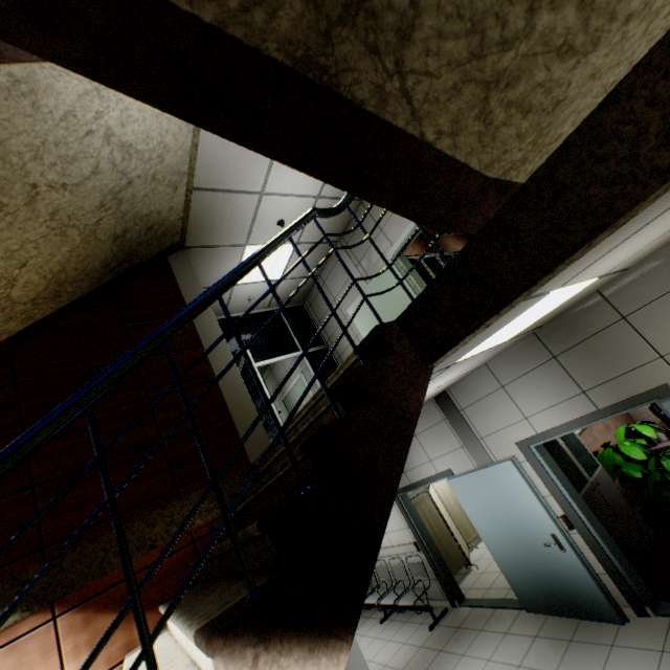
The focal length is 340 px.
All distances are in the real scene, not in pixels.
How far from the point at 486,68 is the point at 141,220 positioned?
3942mm

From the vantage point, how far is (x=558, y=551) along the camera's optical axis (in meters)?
4.30

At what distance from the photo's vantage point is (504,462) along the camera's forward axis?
464cm

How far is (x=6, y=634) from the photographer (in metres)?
2.35

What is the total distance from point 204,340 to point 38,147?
2371 mm

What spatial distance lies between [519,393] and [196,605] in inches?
171

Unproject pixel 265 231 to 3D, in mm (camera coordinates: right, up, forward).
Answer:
(-1145, 1695, 5508)

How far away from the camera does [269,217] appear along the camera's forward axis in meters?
5.28

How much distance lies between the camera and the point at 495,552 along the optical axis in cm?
516

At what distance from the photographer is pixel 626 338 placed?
3514 mm

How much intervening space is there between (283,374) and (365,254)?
16.0 feet

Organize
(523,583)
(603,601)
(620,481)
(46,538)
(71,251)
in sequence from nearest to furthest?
(46,538)
(71,251)
(603,601)
(523,583)
(620,481)

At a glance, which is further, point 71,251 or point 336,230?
point 336,230

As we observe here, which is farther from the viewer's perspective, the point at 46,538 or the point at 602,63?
the point at 46,538

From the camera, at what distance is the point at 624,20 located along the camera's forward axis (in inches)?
29.8

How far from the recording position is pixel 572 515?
4.26 m

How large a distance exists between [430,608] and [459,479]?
267 cm

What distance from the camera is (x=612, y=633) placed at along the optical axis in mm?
3871

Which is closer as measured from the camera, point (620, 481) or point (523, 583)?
point (523, 583)

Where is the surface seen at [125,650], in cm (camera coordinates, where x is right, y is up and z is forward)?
(-159, -239, 254)

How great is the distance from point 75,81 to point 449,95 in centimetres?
277

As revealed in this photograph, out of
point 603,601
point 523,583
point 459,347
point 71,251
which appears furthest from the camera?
point 523,583

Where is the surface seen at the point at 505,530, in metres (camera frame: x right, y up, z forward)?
(2.49, -2.86, 4.91)
